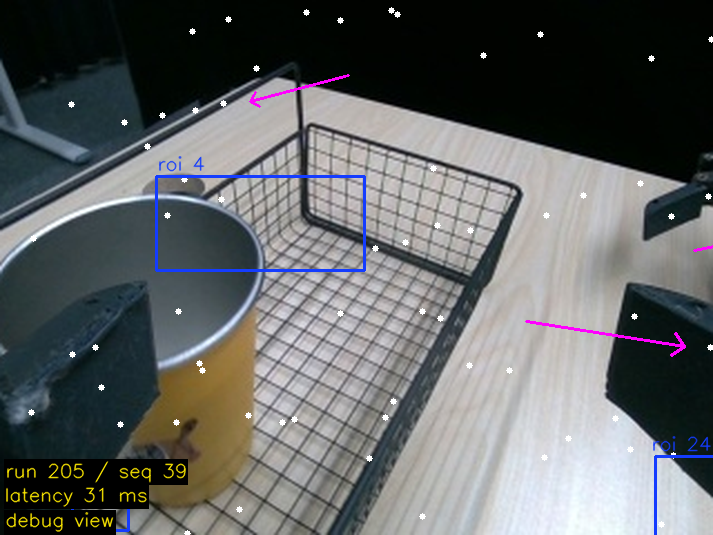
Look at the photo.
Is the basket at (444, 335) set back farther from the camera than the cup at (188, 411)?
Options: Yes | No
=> Yes
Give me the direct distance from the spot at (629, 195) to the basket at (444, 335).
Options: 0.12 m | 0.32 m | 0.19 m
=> 0.32 m
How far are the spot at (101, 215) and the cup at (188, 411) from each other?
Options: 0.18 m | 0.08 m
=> 0.08 m
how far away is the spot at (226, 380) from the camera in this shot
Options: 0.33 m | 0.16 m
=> 0.16 m
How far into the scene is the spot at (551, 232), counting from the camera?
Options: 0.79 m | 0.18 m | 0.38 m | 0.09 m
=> 0.38 m
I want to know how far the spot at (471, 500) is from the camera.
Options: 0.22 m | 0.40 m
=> 0.22 m
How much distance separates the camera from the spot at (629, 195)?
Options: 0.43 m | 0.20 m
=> 0.43 m
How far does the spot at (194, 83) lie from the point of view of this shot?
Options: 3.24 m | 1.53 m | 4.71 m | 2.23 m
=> 1.53 m
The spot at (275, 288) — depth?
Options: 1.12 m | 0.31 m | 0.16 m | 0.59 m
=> 0.31 m
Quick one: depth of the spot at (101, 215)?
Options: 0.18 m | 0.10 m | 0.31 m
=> 0.18 m
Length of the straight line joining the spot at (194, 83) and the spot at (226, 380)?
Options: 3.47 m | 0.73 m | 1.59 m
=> 1.59 m
